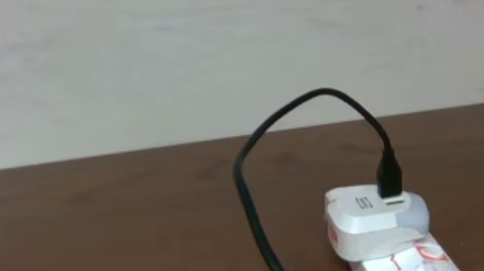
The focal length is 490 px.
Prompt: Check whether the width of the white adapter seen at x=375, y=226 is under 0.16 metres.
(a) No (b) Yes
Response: (b) Yes

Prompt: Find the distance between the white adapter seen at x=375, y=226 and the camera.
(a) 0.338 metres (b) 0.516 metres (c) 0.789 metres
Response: (a) 0.338 metres

